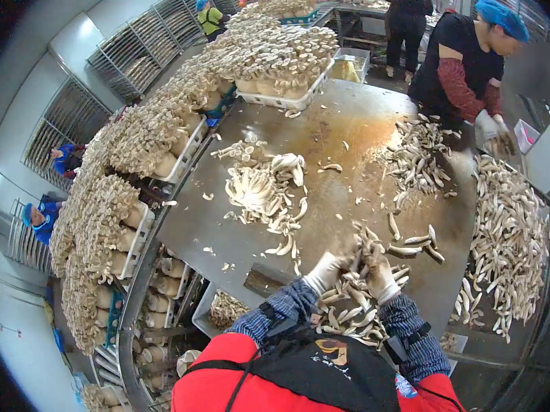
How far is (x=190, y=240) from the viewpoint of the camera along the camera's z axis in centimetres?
85.9

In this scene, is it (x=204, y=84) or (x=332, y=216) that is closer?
(x=332, y=216)

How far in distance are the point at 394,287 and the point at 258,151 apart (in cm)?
68.7

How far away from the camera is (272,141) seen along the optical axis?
927 mm

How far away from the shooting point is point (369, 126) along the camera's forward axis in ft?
2.611

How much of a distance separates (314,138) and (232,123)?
0.477 metres

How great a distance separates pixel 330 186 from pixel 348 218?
0.475 feet

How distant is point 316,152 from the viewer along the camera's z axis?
0.825 metres

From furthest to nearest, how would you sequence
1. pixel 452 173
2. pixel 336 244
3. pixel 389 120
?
pixel 389 120 → pixel 452 173 → pixel 336 244

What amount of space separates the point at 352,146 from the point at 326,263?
531 mm

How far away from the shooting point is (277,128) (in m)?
0.941

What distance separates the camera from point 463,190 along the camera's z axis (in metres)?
0.555

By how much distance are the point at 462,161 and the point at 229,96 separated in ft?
4.088

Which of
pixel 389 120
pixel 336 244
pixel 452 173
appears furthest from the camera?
pixel 389 120

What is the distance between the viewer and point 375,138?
771 mm

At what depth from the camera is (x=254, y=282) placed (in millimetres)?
706

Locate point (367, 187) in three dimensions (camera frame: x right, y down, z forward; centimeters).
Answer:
(33.7, -6.7, 71.8)

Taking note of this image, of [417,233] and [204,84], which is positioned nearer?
[417,233]

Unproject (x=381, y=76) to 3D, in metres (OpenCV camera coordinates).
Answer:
(1.193, -1.483, 1.842)

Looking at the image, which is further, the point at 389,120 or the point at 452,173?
the point at 389,120

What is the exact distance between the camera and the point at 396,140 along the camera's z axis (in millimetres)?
744

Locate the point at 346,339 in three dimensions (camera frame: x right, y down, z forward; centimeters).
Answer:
(22.4, 43.4, 55.0)

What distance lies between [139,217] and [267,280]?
712 mm
